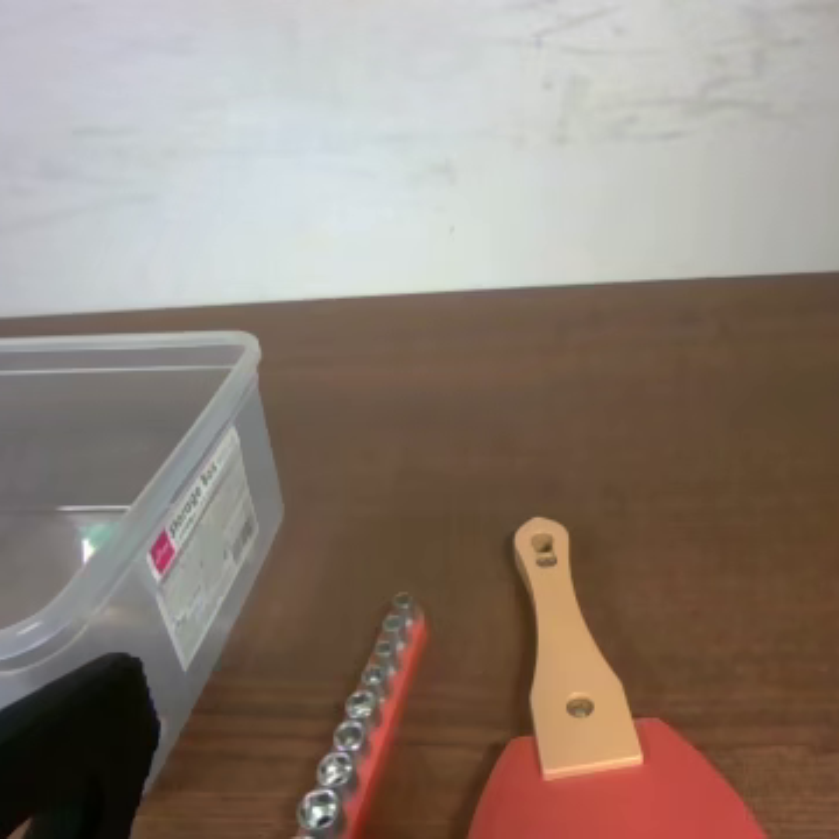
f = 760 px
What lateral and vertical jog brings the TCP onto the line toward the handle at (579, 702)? right: 24mm, down: 141mm
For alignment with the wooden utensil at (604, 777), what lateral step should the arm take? right: 30mm
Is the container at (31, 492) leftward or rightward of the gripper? left
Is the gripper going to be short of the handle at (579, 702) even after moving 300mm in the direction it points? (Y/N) N
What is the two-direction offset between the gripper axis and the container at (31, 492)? left: 257mm, down: 131mm
